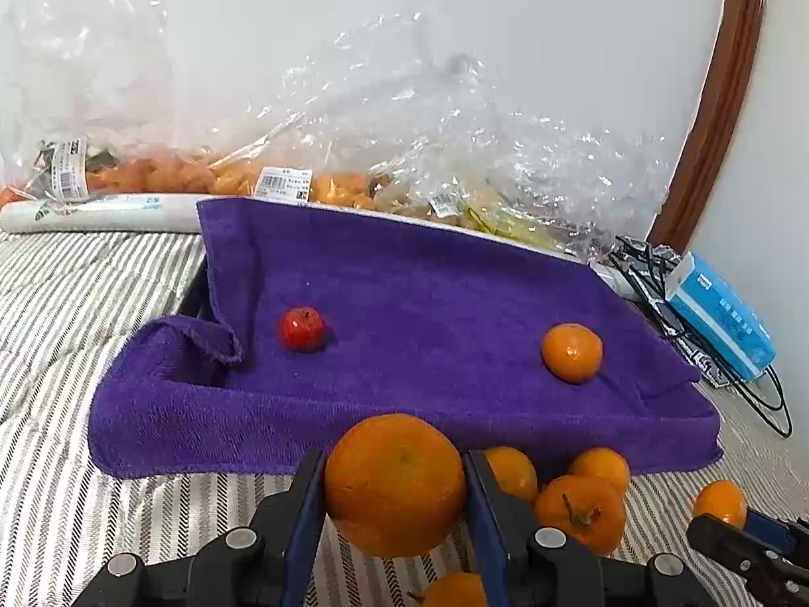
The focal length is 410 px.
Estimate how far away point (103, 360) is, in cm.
18.1
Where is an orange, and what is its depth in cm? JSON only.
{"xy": [395, 491], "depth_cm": 9.7}
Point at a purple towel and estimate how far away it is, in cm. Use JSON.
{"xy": [439, 319], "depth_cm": 27.8}
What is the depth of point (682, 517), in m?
0.191
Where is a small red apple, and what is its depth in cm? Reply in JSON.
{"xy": [302, 331], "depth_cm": 21.0}
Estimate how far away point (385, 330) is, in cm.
25.3
